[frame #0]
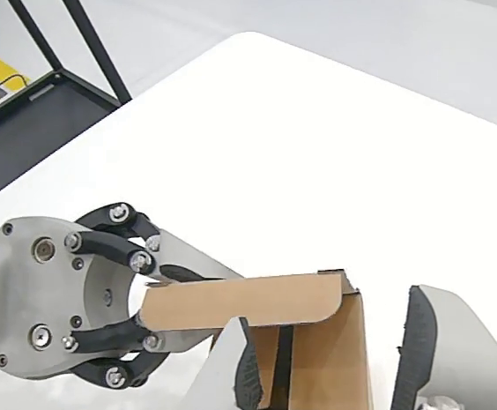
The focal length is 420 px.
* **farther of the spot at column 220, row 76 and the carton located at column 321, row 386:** the spot at column 220, row 76
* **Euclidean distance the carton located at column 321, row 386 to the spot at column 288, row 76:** 0.429m
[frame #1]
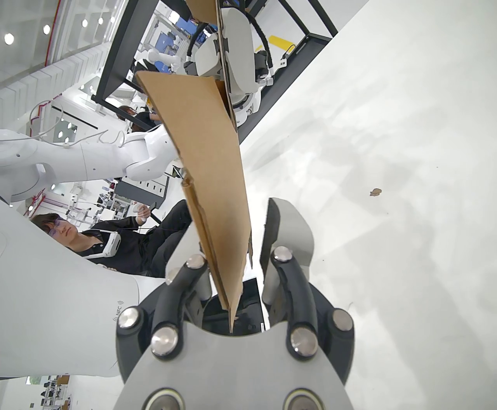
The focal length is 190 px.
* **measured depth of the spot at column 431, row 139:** 0.213m
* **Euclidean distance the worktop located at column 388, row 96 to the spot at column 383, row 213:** 0.195m
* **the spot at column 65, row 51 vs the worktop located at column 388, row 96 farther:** the spot at column 65, row 51
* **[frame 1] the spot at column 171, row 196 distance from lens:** 2.810m
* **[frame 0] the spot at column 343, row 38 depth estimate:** 1.864m
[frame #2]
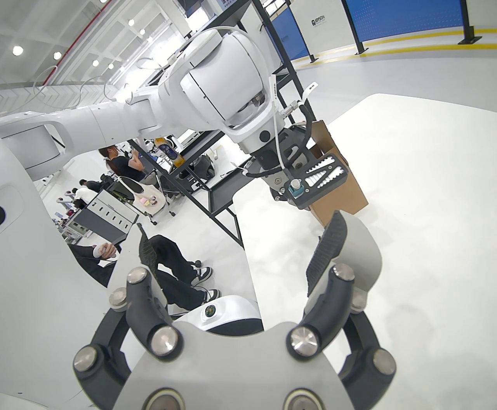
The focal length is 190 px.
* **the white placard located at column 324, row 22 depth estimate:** 2.687m
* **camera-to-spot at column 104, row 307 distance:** 0.338m
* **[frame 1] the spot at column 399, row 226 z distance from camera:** 0.215m
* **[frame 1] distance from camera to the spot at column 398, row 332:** 0.183m
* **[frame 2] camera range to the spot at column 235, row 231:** 1.617m
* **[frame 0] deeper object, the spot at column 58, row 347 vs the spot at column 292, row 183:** the spot at column 292, row 183
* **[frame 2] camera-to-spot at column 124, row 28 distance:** 3.822m
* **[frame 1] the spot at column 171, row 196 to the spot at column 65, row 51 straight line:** 4.116m
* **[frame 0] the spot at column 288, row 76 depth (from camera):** 0.551m
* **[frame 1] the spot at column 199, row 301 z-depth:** 0.079m
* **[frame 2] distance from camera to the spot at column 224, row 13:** 0.728m
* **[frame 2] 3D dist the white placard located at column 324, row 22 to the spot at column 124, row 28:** 4.158m
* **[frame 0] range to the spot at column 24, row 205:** 0.501m
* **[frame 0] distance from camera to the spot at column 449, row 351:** 0.078m
